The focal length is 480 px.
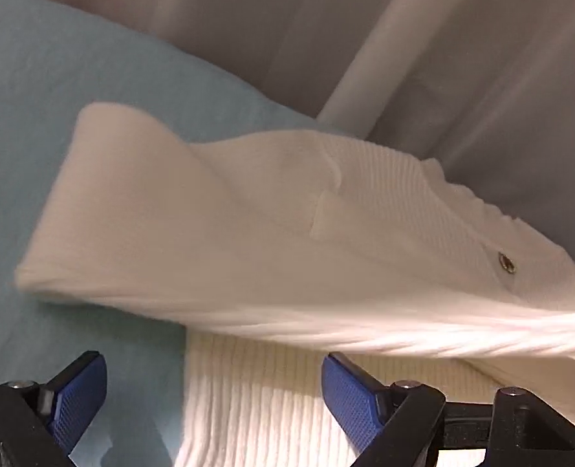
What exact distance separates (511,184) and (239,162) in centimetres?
35.5

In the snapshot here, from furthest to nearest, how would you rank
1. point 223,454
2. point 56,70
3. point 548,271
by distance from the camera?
1. point 548,271
2. point 56,70
3. point 223,454

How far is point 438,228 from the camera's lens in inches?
12.57

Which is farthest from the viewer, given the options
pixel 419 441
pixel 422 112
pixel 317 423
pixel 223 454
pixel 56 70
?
pixel 422 112

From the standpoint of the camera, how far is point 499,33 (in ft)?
1.299

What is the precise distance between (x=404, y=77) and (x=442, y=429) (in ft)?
1.307

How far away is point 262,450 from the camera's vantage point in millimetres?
167

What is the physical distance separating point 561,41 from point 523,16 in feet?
0.144

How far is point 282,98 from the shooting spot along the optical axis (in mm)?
467

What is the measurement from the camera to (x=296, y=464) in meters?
0.169

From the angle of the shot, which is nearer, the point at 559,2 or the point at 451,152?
the point at 559,2

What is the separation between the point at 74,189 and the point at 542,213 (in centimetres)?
50.6

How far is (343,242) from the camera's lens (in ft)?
0.837

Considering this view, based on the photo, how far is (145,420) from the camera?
0.530ft

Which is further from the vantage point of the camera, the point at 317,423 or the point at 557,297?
the point at 557,297

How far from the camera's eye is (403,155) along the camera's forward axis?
14.26 inches

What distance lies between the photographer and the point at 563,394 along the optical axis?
0.822 ft

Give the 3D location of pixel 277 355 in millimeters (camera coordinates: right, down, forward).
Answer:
(-3, 50, 197)

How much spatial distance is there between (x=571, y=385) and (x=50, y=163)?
33.6cm

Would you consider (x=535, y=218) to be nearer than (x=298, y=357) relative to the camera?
No

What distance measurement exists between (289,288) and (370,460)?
0.447ft

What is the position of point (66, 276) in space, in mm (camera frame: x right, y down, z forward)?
(-81, 16, 167)

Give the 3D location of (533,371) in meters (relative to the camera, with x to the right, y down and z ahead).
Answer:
(0.147, 0.078, 0.252)
